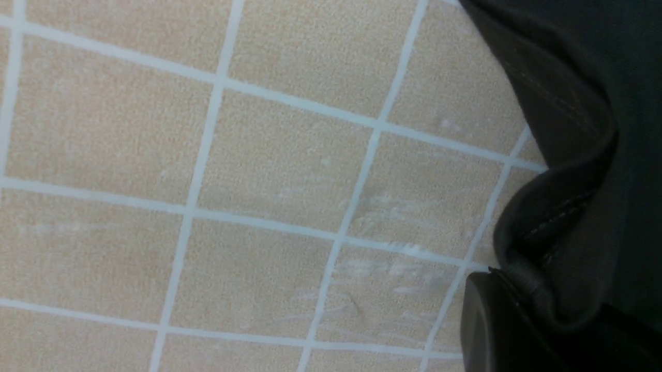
Q1. How far does the camera sit from pixel (470,309)? Report lengths in inches.
A1. It's 4.6 inches away.

Q2. Please verify whether the lens is less than 20 inches from pixel (384,326). Return a boolean.
A2. True

Q3. From this vantage point, how far off is pixel (426,214)? Report lengths in inches.
A3. About 6.0 inches.

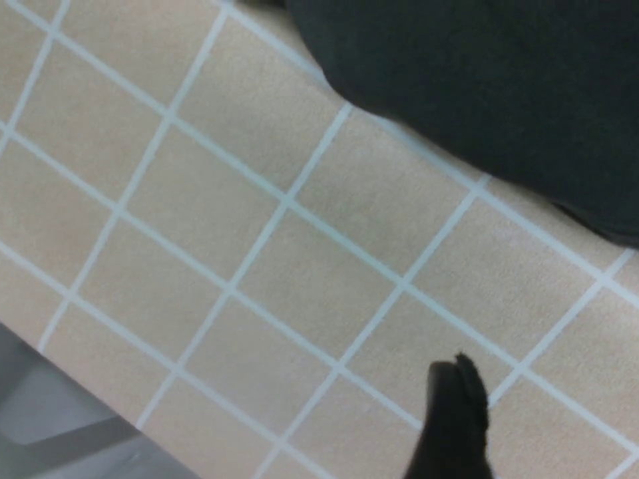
Q4. How far does the camera sit from pixel (287,430)? Report lengths in inches.
A4. It's 8.5 inches away.

Q5. Please verify whether the lens is less than 7 inches from pixel (138,418). Return a boolean.
A5. False

Q6. From this vantage point, how far off is pixel (311,350)? Report lengths in inches.
A6. About 8.1 inches.

